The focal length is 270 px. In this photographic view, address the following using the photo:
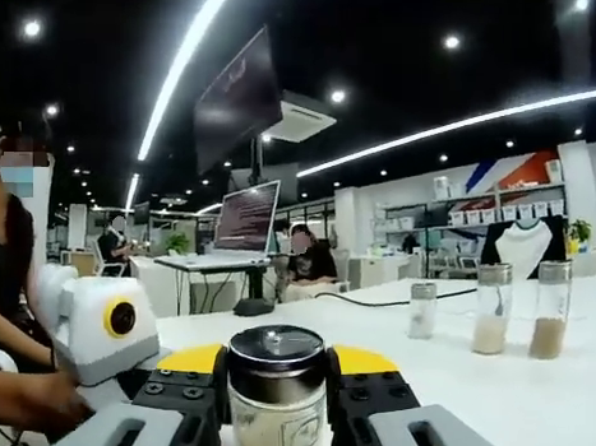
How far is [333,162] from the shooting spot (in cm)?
492.7

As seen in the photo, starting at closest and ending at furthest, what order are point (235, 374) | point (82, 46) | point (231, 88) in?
point (235, 374), point (231, 88), point (82, 46)

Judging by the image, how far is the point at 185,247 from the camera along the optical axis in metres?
2.94

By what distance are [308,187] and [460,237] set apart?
3.39 m

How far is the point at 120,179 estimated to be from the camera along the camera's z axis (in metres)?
5.28

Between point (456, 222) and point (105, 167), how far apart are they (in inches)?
291.82

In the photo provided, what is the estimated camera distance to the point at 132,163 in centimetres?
482.9

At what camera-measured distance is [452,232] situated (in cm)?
462.7

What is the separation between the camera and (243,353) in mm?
96

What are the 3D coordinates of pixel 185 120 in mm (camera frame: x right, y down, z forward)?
(-1663, -1562, 3599)

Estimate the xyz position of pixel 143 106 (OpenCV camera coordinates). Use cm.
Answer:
(-210.7, -164.6, 304.4)

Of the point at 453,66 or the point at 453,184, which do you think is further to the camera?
the point at 453,184

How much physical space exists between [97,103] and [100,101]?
0.307 ft

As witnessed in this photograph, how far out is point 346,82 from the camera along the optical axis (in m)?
2.96

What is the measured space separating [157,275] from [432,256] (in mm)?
4354

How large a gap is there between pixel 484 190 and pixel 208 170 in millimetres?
5141

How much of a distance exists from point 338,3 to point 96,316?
8.489 ft

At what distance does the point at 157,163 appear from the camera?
16.434 ft

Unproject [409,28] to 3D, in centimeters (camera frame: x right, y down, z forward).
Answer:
(112.4, -188.3, 195.4)

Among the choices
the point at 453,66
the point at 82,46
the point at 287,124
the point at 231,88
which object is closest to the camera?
the point at 231,88

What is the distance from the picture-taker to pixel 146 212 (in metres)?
3.77

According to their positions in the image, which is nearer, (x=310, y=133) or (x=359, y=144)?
(x=310, y=133)

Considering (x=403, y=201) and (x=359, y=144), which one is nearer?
(x=359, y=144)
